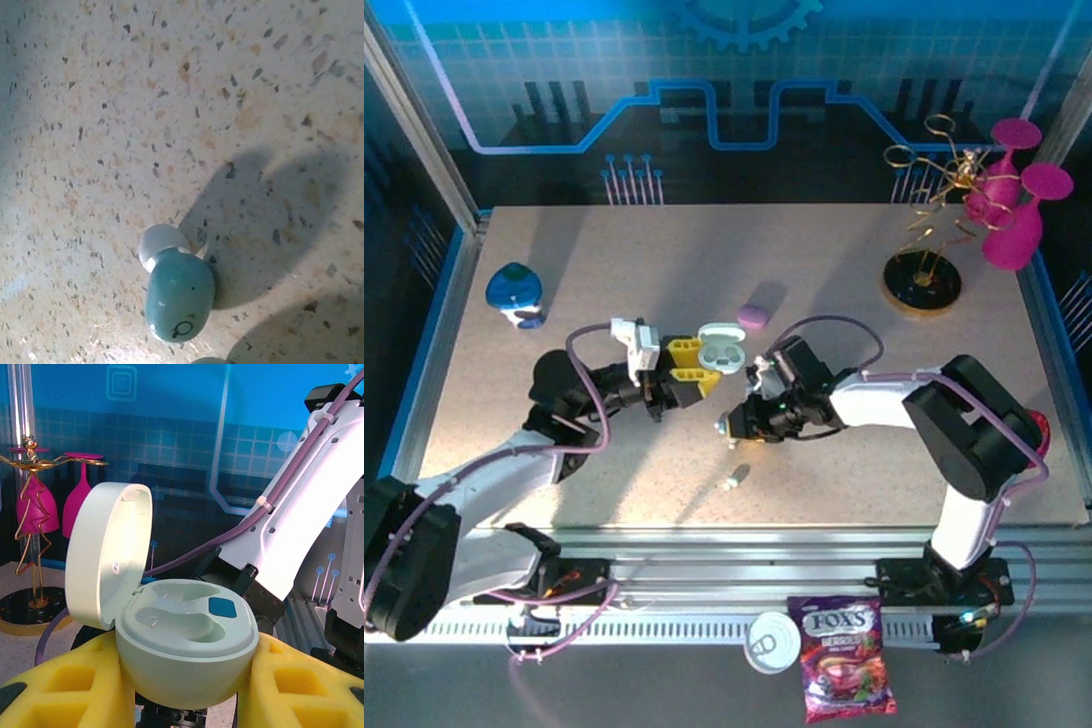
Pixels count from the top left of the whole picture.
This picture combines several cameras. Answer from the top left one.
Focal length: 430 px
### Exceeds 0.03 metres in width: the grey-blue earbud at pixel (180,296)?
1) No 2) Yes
1)

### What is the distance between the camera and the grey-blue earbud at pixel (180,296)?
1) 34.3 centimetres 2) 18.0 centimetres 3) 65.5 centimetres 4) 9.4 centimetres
4)

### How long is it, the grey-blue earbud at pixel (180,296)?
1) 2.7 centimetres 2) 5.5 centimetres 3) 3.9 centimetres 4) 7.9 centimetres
1)

